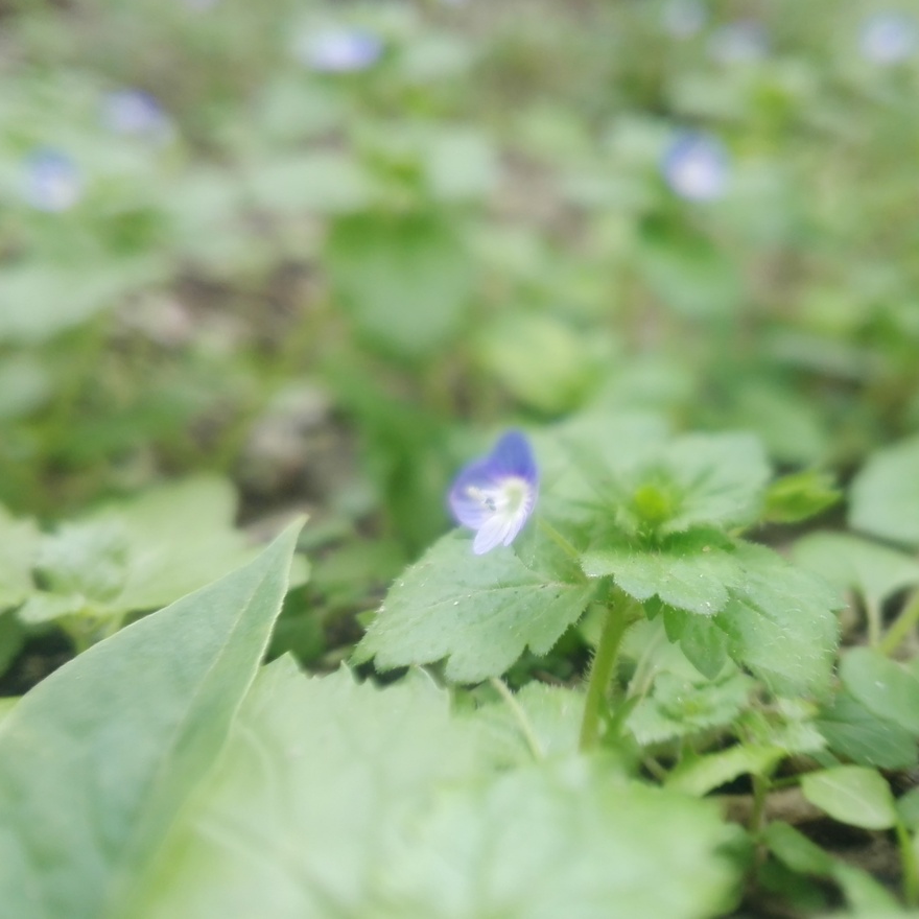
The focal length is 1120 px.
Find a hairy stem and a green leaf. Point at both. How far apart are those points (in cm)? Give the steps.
Hairy stem: pixel (604, 668), depth ≈ 8.6 cm
Green leaf: pixel (472, 612), depth ≈ 8.6 cm
Gap across the image ≈ 1.1 cm
Depth gap = 8.6 - 8.6 = 0.0 cm
Straight-line distance = √(gap across the image² + depth gap²) = √(1.1² + 0.0²) = 1.1 cm
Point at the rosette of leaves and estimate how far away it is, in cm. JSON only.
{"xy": [626, 558], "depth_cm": 8.4}
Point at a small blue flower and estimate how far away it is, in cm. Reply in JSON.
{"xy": [497, 493], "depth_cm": 9.9}
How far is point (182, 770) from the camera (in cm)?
7.4
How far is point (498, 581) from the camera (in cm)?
8.8
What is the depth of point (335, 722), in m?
0.078
